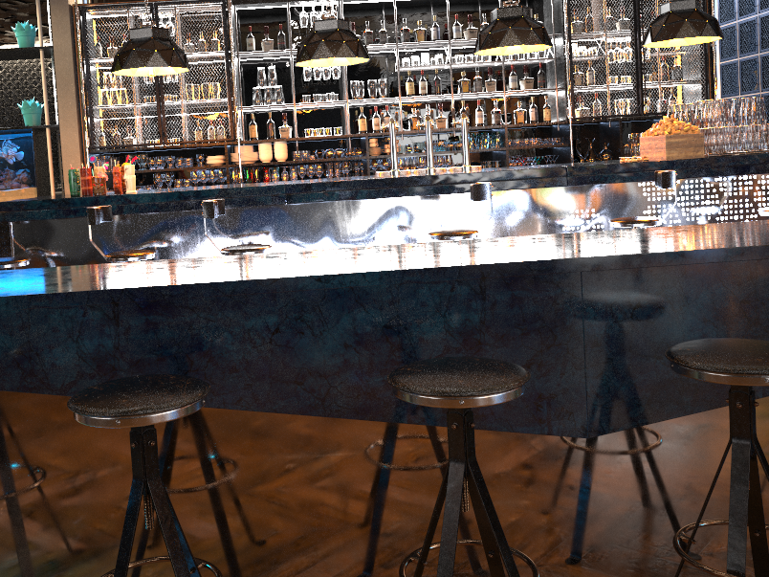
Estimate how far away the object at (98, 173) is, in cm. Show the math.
Endpoints: (98, 156), (101, 195)
True span ≈ 29.6 cm
Span in pixels = √((101 − 98)² + (195 − 156)²) = 39 px
Focal length ≈ 850 px
Depth = focal length × true span ÷ span in pixels = 850 × 29.6 ÷ 39 = 645.1 cm
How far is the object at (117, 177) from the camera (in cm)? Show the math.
Endpoints: (116, 160), (116, 194)
True span ≈ 26.1 cm
Span in pixels = 194 − 160 = 34 px
Depth = focal length × true span ÷ span in pixels = 850 × 26.1 ÷ 34 = 652.5 cm
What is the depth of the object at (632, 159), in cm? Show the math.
Endpoints: (619, 160), (648, 158)
True span ≈ 21.8 cm
Span in pixels = √((648 − 619)² + (160 − 158)²) = 29 px
Depth = focal length × true span ÷ span in pixels = 850 × 21.8 ÷ 29 = 639.0 cm
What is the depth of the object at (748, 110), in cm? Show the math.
Endpoints: (749, 96), (749, 125)
True span ≈ 21.6 cm
Span in pixels = 125 − 96 = 29 px
Depth = focal length × true span ÷ span in pixels = 850 × 21.6 ÷ 29 = 633.1 cm
